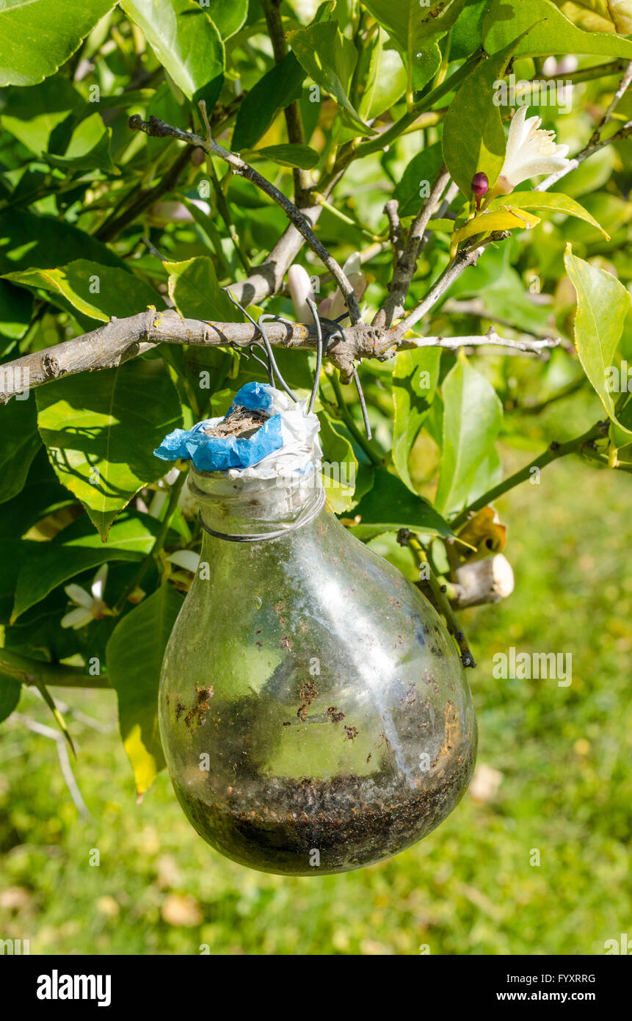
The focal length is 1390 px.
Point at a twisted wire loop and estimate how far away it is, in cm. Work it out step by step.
Pixel: (321, 353)
Endpoints: (227, 290), (371, 431)
Apparent span = sqrt((371 - 227)^2 + (431 - 290)^2) = 202 px
Physical span ≈ 5.7 cm
Depth = focal length * physical span / apparent span = 1390 * 5.7 / 202 = 39.2 cm
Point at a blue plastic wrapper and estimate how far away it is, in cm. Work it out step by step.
Pixel: (227, 444)
Endpoints: (162, 460), (280, 416)
Apparent span = sqrt((280 - 162)^2 + (460 - 416)^2) = 126 px
Physical span ≈ 3.2 cm
Depth = focal length * physical span / apparent span = 1390 * 3.2 / 126 = 35.3 cm
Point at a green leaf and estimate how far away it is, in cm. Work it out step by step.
Pixel: (142, 678)
Endpoints: (138, 792), (161, 586)
Apparent span = sqrt((161 - 138)^2 + (792 - 586)^2) = 207 px
Physical span ≈ 6.8 cm
Depth = focal length * physical span / apparent span = 1390 * 6.8 / 207 = 45.7 cm
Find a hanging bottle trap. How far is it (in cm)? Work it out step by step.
Pixel: (303, 662)
Endpoints: (258, 324), (352, 867)
Apparent span = sqrt((352 - 258)^2 + (867 - 324)^2) = 551 px
Physical span ≈ 15.3 cm
Depth = focal length * physical span / apparent span = 1390 * 15.3 / 551 = 38.6 cm
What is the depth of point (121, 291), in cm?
43.0
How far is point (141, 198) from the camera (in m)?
0.539
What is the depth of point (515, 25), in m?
0.399
